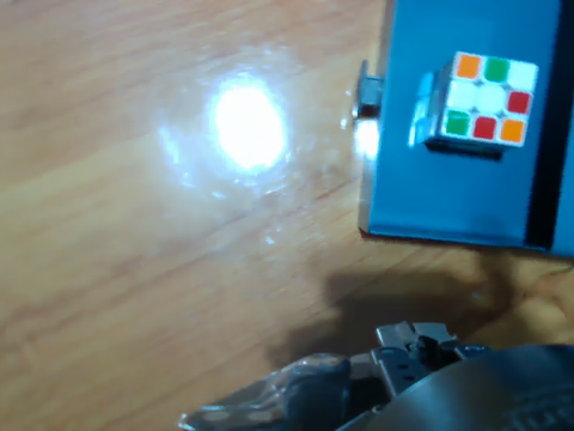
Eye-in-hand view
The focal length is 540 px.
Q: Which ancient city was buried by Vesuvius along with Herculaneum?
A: Pompeii
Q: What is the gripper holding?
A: Nothing
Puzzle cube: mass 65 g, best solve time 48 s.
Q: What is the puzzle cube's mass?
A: 65 g
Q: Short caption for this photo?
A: Puzzle cube on a blue metal surface
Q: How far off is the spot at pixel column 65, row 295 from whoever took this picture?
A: 0.404 m
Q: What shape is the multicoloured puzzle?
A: It is a cube.
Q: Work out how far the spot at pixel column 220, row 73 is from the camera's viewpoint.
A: 0.406 m
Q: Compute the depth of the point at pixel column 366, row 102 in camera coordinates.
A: 0.382 m
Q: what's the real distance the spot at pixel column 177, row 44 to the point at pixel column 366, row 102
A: 0.146 m
